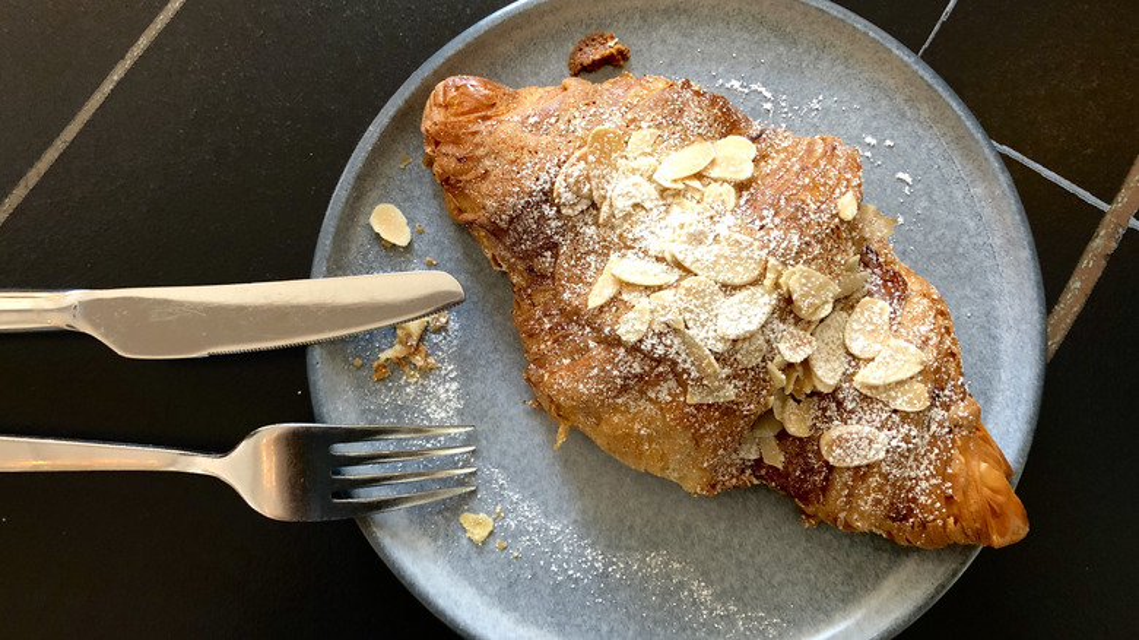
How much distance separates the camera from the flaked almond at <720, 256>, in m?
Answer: 0.244 metres
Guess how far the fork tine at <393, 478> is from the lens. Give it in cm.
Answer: 27.9 centimetres
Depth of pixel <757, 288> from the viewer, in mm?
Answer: 244 millimetres
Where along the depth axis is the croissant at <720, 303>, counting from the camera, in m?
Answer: 0.244 metres
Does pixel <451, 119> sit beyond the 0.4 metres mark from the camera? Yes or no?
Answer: No
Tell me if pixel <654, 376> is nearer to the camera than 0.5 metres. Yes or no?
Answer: Yes
